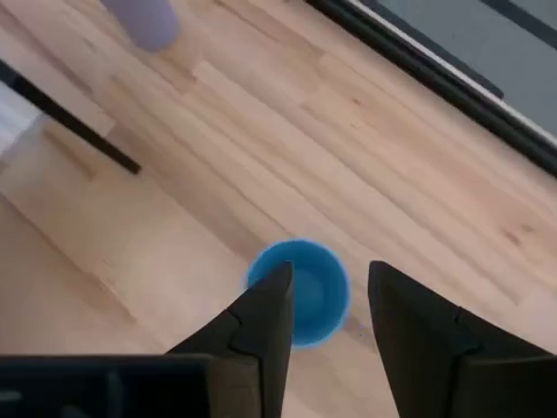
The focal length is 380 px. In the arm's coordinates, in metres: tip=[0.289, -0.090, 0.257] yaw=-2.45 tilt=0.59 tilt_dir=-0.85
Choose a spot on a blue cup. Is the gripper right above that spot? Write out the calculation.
Blue cup: at (310, 302)
Where the gripper would land: (316, 292)
Error right in the picture: about -0.006 m
Error up in the picture: about -0.009 m
Picture right, in the arm's axes = (cos(yaw), sin(yaw)) = (cos(-2.45), sin(-2.45)) = (-0.770, -0.638)
Picture up, in the arm's axes = (-sin(yaw), cos(yaw)) = (0.638, -0.770)
Move = error right * picture right + error up * picture up = -0.006 * (-0.770, -0.638) + (-0.009) * (0.638, -0.770) = (-0.001, 0.011) m
Target = tip + move = (0.289, -0.090) + (-0.001, 0.011) = (0.288, -0.079) m
Distance to move = sqrt((-0.001)^2 + 0.011^2) = 0.011 m
Lined up (within 0.02 m)? 0.011 < 0.02, so yes
